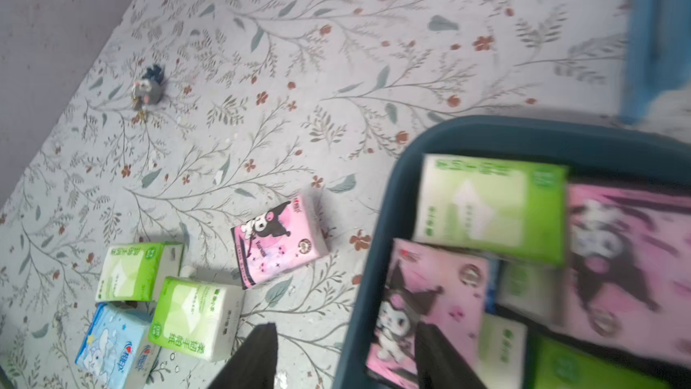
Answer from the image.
depth at the pink pack at (279, 240) ... 22.1 centimeters
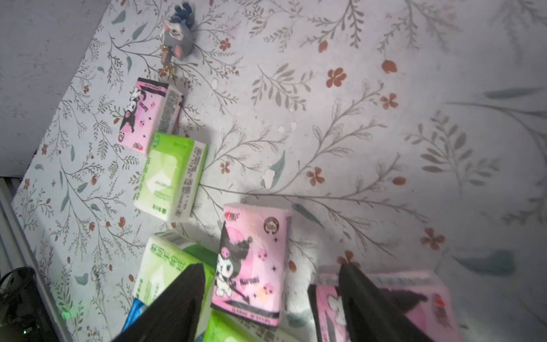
depth at the pink pack at (248, 292) ... 13.3 centimeters
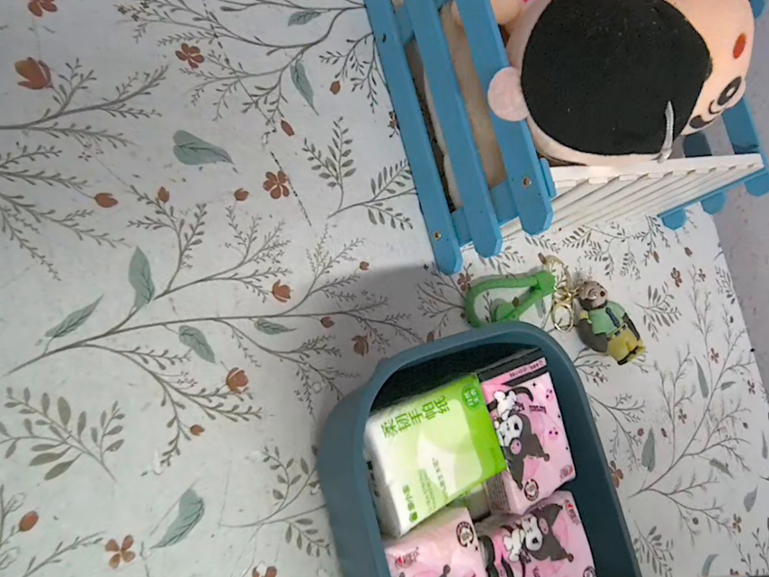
depth at the green-and-white tissue pack at (431, 437) ... 30.3 centimeters
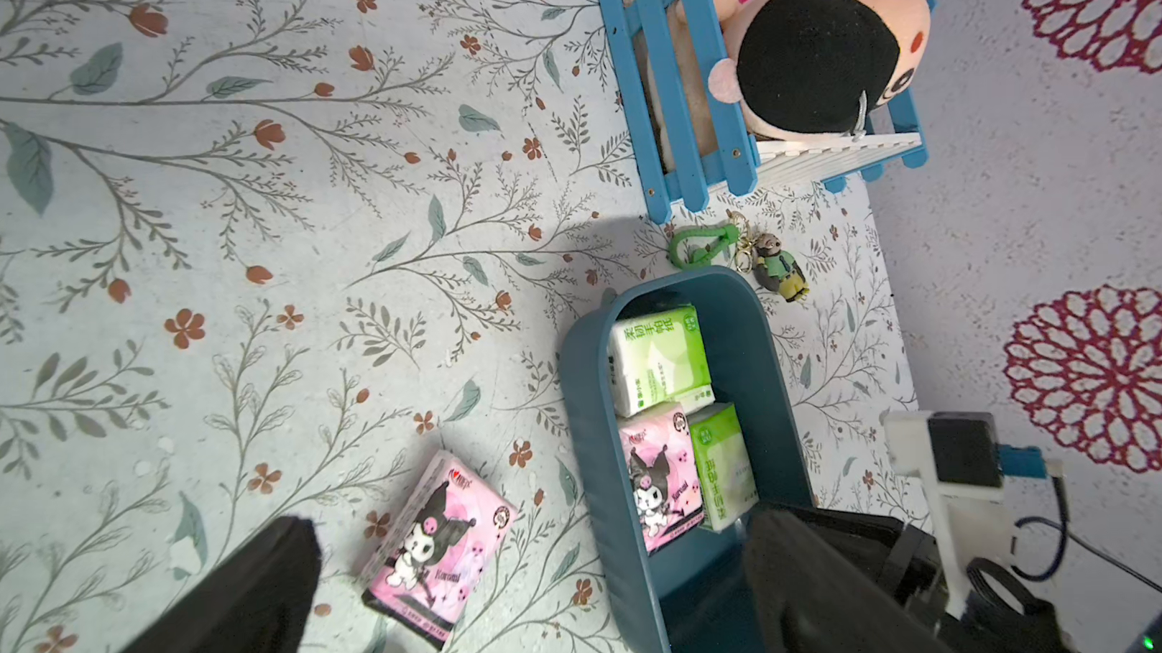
depth at the dark teal storage box ... 35.7 centimeters
